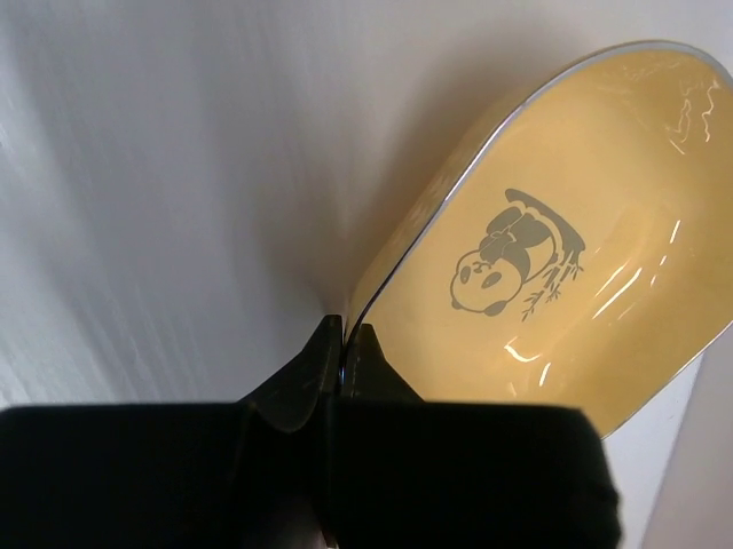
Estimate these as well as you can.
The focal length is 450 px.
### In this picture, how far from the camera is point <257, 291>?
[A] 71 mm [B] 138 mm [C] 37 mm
[B] 138 mm

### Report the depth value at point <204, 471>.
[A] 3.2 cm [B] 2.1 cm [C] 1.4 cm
[A] 3.2 cm

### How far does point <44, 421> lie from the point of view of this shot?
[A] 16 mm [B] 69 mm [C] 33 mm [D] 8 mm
[C] 33 mm

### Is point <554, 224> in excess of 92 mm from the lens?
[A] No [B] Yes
[B] Yes

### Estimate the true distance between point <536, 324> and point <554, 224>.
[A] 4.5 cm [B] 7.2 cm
[A] 4.5 cm

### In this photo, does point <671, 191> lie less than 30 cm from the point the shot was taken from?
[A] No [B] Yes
[B] Yes

